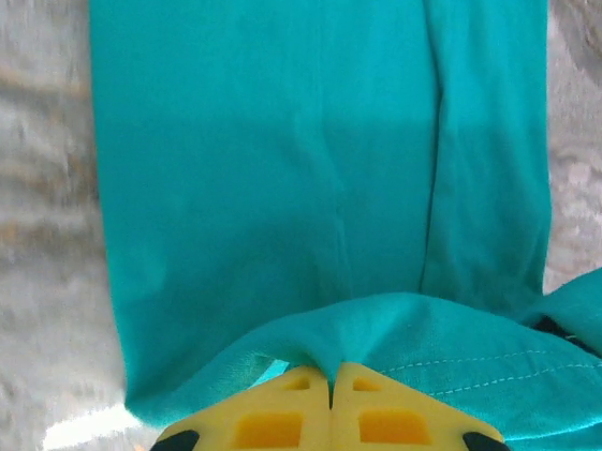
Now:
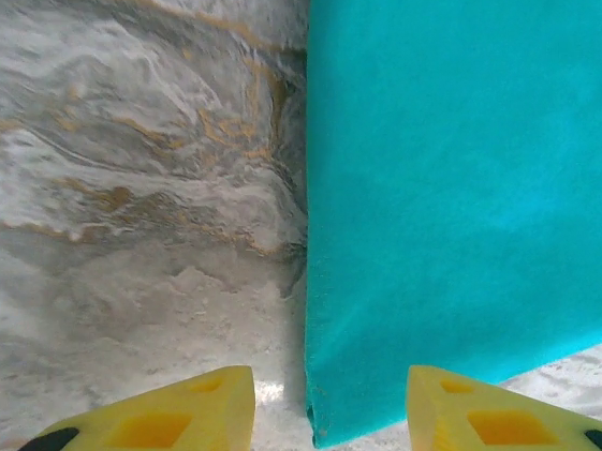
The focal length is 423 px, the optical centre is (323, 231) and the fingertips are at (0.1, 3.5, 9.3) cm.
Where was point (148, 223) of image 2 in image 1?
[37, 248]
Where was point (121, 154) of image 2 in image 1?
[11, 199]
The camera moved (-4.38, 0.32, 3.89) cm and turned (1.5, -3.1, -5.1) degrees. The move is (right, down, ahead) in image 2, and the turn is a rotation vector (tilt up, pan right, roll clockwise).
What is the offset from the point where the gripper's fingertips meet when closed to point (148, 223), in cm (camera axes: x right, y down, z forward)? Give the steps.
Same point in image 1: (37, 248)
Lens distortion: small
With the camera's turn undone = (37, 248) rotated by (-1.5, 3.1, 5.1) degrees = (68, 235)
Parallax in x = 68 − 148 = -80 px
Pixels from centre = 68 − 323 = -255 px
Depth = (focal length × move right − pixels from centre × move ahead) ÷ parallax = (423 × (-4.38) − (-255) × 3.89) ÷ (-80) = (-1852.74 − (-991.95)) ÷ (-80) = -860.79 ÷ (-80) = 10.8 cm
Right of the camera = (x − centre x) × depth ÷ focal length = (148 − 323) × 10.8 ÷ 423 = -4.5 cm
Down from the camera = (y − centre y) × depth ÷ focal length = (223 − 231) × 10.8 ÷ 423 = -0.2 cm
Offset = (right, down, depth) − fingertips = (-4.5, -0.2, 10.8) − (0.1, 3.5, 9.3) = (-4.6, -3.7, 1.5) cm
Would closing now pinch that exact spot? no
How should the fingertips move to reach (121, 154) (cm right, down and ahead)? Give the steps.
Same point in image 1: (11, 199)
Lens distortion: small
With the camera's turn undone = (11, 199) rotated by (-1.5, 3.1, 5.1) degrees = (49, 186)
Parallax in x = 49 − 121 = -72 px
Pixels from centre = 49 − 323 = -274 px
Depth = (focal length × move right − pixels from centre × move ahead) ÷ parallax = (423 × (-4.38) − (-274) × 3.89) ÷ (-72) = (-1852.74 − (-1065.86)) ÷ (-72) = -786.88 ÷ (-72) = 10.9 cm
Right of the camera = (x − centre x) × depth ÷ focal length = (121 − 323) × 10.9 ÷ 423 = -5.2 cm
Down from the camera = (y − centre y) × depth ÷ focal length = (154 − 231) × 10.9 ÷ 423 = -2.0 cm
Offset = (right, down, depth) − fingertips = (-5.2, -2.0, 10.9) − (0.1, 3.5, 9.3) = (-5.3, -5.5, 1.6) cm
Would closing now pinch that exact spot? no
